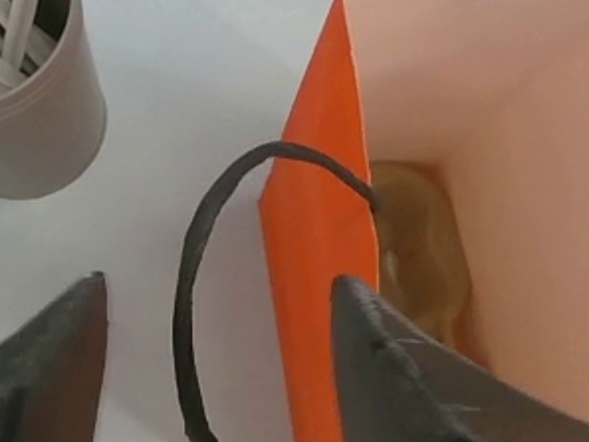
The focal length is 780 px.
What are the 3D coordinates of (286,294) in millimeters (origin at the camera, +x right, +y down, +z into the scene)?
(-5, 40, 424)

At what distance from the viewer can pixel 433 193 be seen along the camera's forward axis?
1.535 ft

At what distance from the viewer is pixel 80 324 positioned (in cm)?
12.1

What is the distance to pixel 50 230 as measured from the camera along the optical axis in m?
0.466

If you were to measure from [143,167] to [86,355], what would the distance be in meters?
0.368

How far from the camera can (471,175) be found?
439 millimetres

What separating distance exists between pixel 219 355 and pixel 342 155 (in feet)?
0.787

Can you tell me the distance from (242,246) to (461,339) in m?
0.141

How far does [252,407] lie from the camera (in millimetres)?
462

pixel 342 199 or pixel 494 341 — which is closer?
pixel 342 199

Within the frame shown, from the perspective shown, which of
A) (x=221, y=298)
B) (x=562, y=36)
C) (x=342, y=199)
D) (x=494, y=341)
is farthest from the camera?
(x=221, y=298)

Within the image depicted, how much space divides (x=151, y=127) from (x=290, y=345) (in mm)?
167

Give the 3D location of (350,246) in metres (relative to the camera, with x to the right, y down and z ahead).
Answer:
(0.018, 0.008, 0.261)

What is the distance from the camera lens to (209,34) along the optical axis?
20.19 inches

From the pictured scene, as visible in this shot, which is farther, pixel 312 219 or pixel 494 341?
pixel 494 341

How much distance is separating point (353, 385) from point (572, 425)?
0.158 feet

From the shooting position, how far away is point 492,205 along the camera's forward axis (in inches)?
16.49

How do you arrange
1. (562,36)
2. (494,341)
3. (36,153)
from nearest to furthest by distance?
1. (562,36)
2. (36,153)
3. (494,341)

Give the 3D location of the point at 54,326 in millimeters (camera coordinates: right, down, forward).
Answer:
(-37, 16, 115)

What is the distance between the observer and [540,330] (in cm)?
39.0

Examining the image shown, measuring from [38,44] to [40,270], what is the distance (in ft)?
0.446

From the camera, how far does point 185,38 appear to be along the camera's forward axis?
509 millimetres

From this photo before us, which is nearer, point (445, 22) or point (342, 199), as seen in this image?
point (342, 199)
